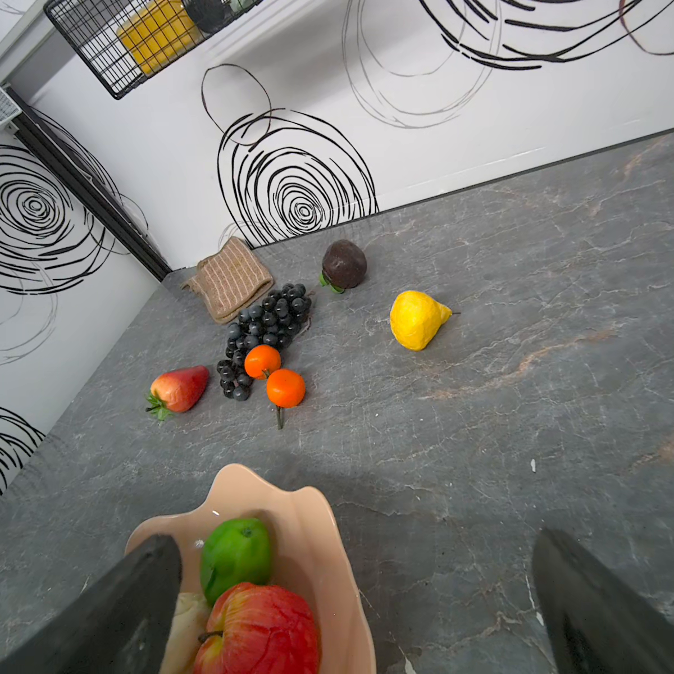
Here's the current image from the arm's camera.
If rows were numbered upward starting from the bottom edge, which of the green lime or the big yellow fruit at (417, 314) would be in a lower-numbered row? -> the green lime
If x runs from the photo's left edge rightward, is the red apple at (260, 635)'s x minus the big yellow fruit at (417, 314)'s x negative? -> yes
Suppose the robot spins its wrist half a turn around the camera's viewing axis. Would the red apple then appear left or right of the big yellow fruit at (417, 314)? -> right
Cropping away the upper part of the picture bit by bit, which of the big yellow fruit at (417, 314) or the green lime is the last to remain? -> the green lime
Would the red apple need a longer hook than the big yellow fruit at (417, 314) to pull it in to the camera? -> no
